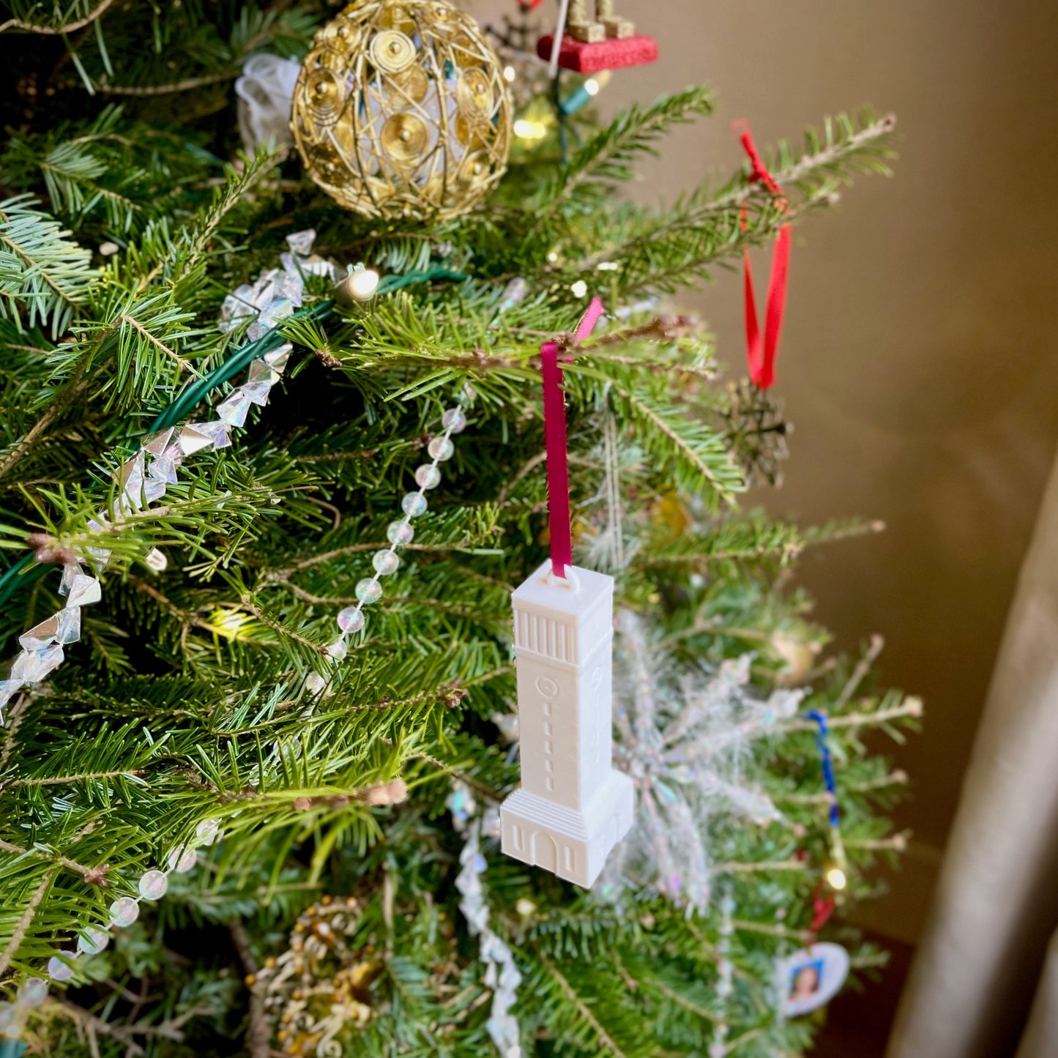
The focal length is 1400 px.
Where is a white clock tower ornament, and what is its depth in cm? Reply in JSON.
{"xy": [564, 687], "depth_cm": 38.4}
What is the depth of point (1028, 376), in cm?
70.7
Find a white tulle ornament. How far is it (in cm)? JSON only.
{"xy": [266, 100], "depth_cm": 51.6}
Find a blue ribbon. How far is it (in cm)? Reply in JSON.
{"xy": [826, 762], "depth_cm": 64.7}
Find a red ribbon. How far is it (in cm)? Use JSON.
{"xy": [559, 444], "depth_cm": 37.2}
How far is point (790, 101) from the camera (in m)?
0.722
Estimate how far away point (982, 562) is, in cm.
77.4
